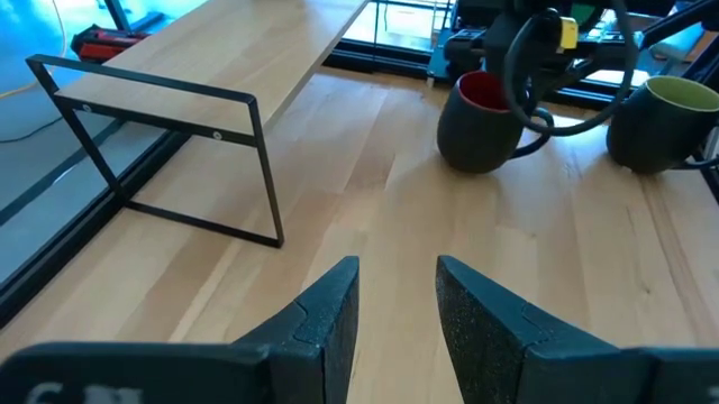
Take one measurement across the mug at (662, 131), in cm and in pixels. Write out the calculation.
True span ≈ 12.4 cm
Endpoints: (662, 76), (662, 171)
Span in pixels = 171 - 76 = 95 px
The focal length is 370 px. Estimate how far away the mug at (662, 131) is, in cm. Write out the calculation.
Depth = focal length * true span / span in pixels = 370 * 12.4 / 95 = 48.3 cm
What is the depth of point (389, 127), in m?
0.56
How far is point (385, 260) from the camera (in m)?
0.39
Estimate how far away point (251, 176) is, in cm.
47.5
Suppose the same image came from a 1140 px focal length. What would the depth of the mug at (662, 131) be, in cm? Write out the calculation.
Depth = focal length * true span / span in pixels = 1140 * 12.4 / 95 = 148.8 cm
